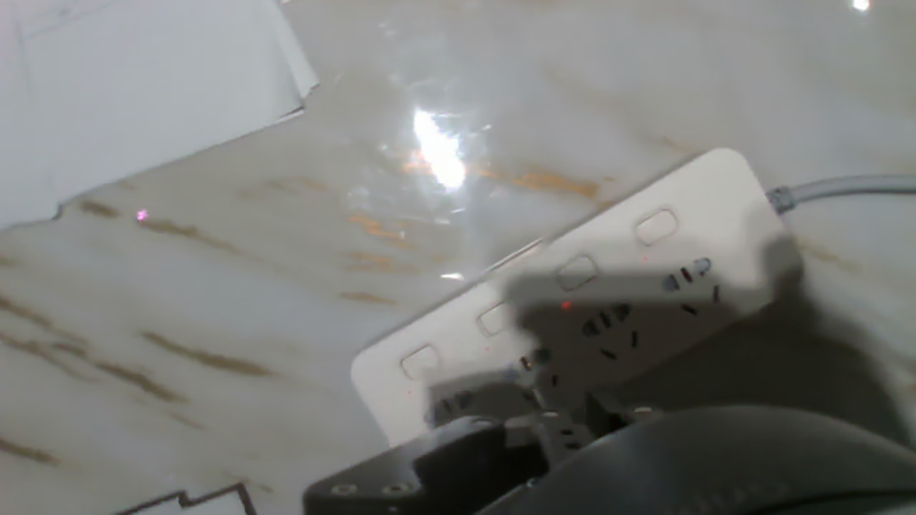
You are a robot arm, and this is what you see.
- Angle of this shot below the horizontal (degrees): 85°
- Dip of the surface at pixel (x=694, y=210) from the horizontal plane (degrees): 1°
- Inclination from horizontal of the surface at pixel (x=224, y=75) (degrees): 1°
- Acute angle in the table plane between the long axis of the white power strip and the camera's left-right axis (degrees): 28°
